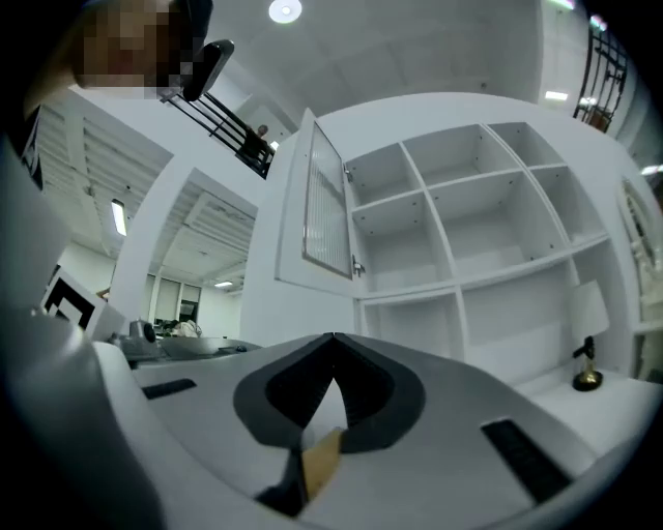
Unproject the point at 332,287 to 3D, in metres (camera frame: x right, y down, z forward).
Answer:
(-0.003, 0.057, 0.334)

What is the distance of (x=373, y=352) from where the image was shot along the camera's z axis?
77 mm

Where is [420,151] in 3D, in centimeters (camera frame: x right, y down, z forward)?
(40.9, -51.6, 59.5)

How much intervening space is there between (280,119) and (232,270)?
400.0cm

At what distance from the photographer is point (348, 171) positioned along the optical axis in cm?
64.2

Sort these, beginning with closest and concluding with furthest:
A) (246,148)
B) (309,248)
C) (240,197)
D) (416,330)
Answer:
1. (309,248)
2. (416,330)
3. (240,197)
4. (246,148)

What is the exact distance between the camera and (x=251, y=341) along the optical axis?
1060 millimetres

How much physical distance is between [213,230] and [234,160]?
1383 millimetres

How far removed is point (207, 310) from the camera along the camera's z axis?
4829 millimetres

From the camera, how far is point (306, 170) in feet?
1.11

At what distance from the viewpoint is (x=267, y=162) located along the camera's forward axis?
84.27 inches

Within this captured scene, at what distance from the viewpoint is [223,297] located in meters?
5.44

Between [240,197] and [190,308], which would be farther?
[190,308]

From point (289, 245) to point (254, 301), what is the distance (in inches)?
44.99

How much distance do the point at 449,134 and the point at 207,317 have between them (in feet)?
23.76

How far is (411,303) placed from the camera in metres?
0.59
